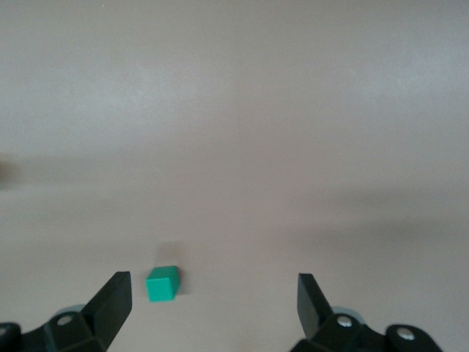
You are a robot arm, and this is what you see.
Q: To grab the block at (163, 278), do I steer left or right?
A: Left.
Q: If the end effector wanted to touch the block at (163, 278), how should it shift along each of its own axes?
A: 4.9 inches left / 6.9 inches down / 14.1 inches forward.
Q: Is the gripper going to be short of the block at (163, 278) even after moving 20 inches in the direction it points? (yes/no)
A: No.
